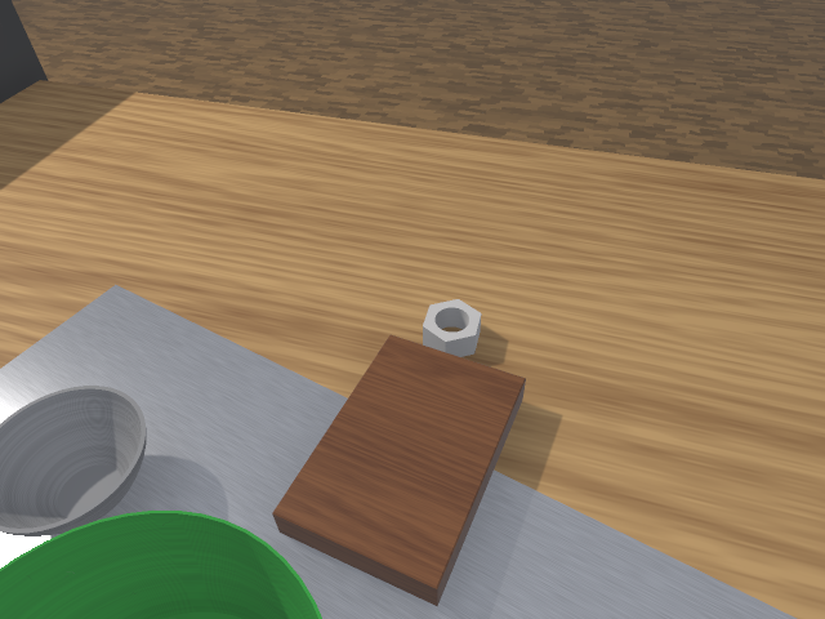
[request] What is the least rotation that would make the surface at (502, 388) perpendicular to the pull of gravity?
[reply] About 0 deg.
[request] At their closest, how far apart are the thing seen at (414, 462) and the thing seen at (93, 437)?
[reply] About 7.9 cm.
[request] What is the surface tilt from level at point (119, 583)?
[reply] About 79 deg.
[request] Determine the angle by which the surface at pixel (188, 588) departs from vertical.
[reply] About 11 deg.
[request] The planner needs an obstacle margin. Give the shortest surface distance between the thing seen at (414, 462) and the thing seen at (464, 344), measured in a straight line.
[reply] About 1.2 cm.
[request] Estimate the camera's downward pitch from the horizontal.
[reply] About 45 deg.
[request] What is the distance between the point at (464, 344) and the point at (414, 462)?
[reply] About 10.8 cm.
